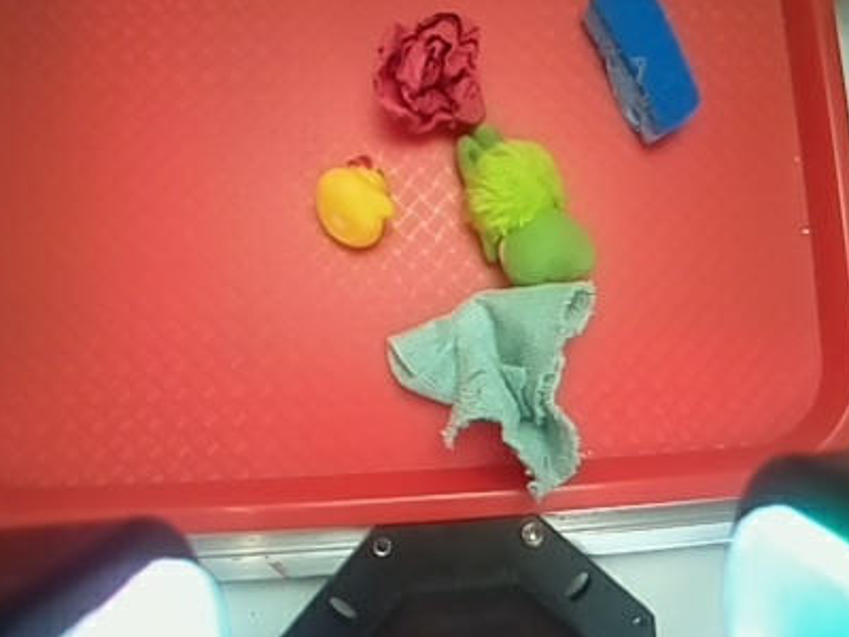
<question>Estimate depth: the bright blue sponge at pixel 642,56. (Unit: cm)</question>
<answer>Close to 29.2 cm.</answer>
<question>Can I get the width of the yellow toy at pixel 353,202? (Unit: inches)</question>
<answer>That'd be about 1.2 in.</answer>
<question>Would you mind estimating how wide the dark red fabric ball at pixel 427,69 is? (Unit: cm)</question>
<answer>4.1 cm wide.</answer>
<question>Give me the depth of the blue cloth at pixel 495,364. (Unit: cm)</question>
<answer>I'd say 26.9 cm.</answer>
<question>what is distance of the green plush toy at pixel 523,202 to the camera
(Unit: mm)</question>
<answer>Somewhere near 276 mm.</answer>
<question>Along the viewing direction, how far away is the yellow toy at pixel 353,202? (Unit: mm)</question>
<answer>It's 271 mm away.</answer>
